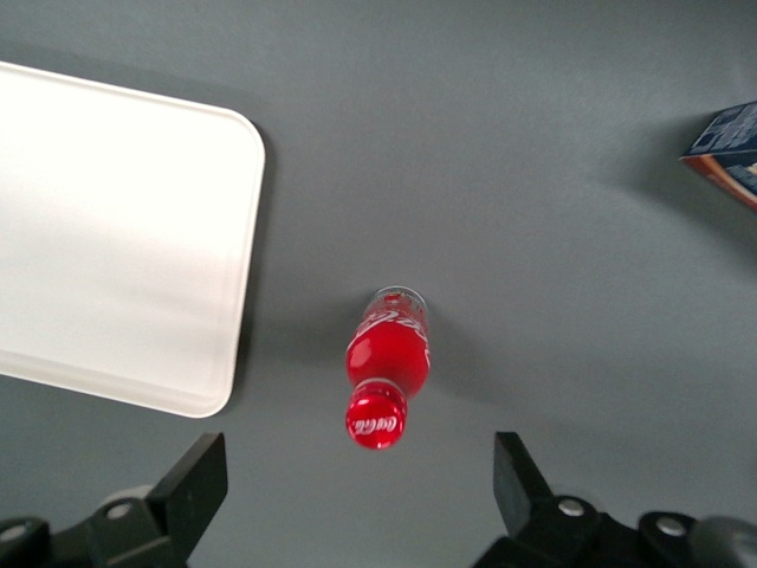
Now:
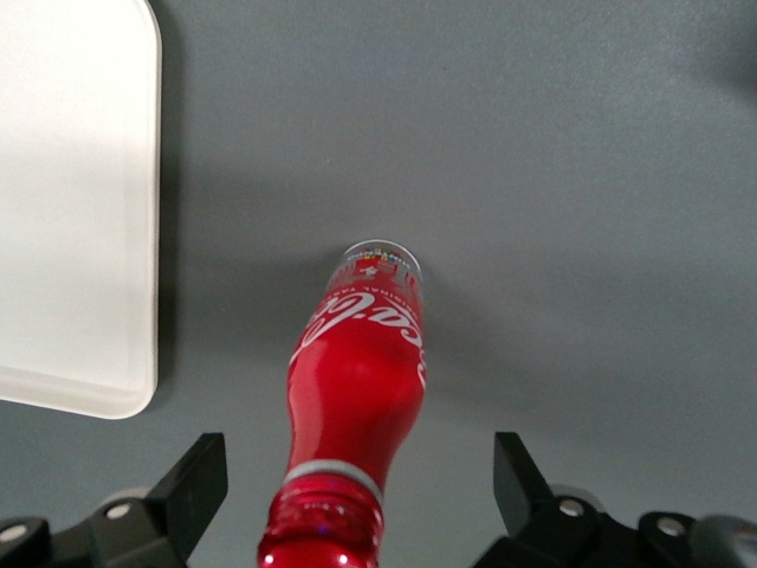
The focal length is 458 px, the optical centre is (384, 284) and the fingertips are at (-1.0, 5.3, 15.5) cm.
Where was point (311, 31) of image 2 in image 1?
[359, 153]
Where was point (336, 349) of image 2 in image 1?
[378, 334]
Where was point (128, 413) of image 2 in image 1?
[206, 414]
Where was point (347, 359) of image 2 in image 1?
[384, 338]
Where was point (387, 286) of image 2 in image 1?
[405, 309]
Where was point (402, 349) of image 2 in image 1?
[416, 339]
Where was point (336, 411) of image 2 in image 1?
[379, 361]
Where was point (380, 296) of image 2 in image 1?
[401, 313]
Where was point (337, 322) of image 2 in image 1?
[377, 323]
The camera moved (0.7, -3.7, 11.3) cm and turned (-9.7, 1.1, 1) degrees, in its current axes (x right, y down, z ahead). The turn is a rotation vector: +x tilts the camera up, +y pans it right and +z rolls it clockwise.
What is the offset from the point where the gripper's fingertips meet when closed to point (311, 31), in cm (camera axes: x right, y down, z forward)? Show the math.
In image 1: (359, 153)
Lens distortion: small
Without the rotation = (359, 153) rotated by (9.7, -1.1, -1) degrees = (345, 64)
Parallax in x = 345 − 311 = 34 px
Pixels from centre = 345 − 384 = -39 px
Depth = (focal length × move right − pixels from centre × move ahead) ÷ parallax = (458 × 0.7 − (-39) × 11.3) ÷ 34 = (320.6 − (-440.7)) ÷ 34 = 761.3 ÷ 34 = 22.4 cm
Right of the camera = (x − centre x) × depth ÷ focal length = (311 − 384) × 22.4 ÷ 458 = -3.6 cm
Down from the camera = (y − centre y) × depth ÷ focal length = (31 − 284) × 22.4 ÷ 458 = -12.4 cm
Offset = (right, down, depth) − fingertips = (-3.6, -12.4, 22.4) − (-1.0, 5.3, 15.5) = (-2.6, -17.7, 6.9) cm
Between the fingers? no
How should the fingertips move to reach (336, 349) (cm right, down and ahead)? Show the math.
In image 1: (378, 334)
Lens distortion: small
Without the rotation = (378, 334) rotated by (9.7, -1.1, -1) degrees = (369, 256)
Parallax in y = 256 − 349 = -93 px
Pixels from centre = 256 − 284 = -28 px
Depth = (focal length × move down − pixels from centre × move ahead) ÷ parallax = (458 × (-3.7) − (-28) × 11.3) ÷ (-93) = (-1694.6 − (-316.4)) ÷ (-93) = -1378.2 ÷ (-93) = 14.8 cm
Right of the camera = (x − centre x) × depth ÷ focal length = (336 − 384) × 14.8 ÷ 458 = -1.6 cm
Down from the camera = (y − centre y) × depth ÷ focal length = (349 − 284) × 14.8 ÷ 458 = 2.1 cm
Offset = (right, down, depth) − fingertips = (-1.6, 2.1, 14.8) − (-1.0, 5.3, 15.5) = (-0.6, -3.2, -0.7) cm
Between the fingers? no
